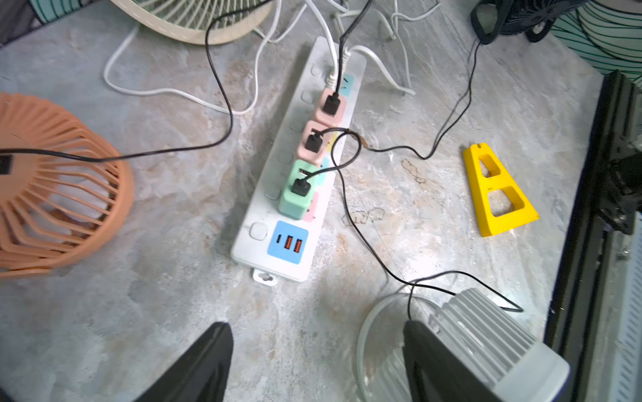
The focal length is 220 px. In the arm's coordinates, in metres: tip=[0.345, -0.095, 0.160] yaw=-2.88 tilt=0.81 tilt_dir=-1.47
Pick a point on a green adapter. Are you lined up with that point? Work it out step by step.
Green adapter: pixel (296, 195)
Going straight down, the gripper lands at: (294, 303)
Gap right in the image ≈ -0.005 m
Gap up in the image ≈ 0.085 m
Image right, in the arm's axes = (cos(yaw), sin(yaw)) = (cos(-2.88), sin(-2.88)) = (-0.966, -0.259)
Image up, in the arm's axes = (-sin(yaw), cos(yaw)) = (0.259, -0.966)
Move = gap right × image right + gap up × image up = -0.005 × (-0.966, -0.259) + 0.085 × (0.259, -0.966) = (0.027, -0.081) m
New position = tip + move = (0.345, -0.095) + (0.027, -0.081) = (0.372, -0.176) m
Length of the move = √(0.027² + (-0.081)²) = 0.085 m
Lined up (within 0.02 m)? 0.085 ≥ 0.02, so no
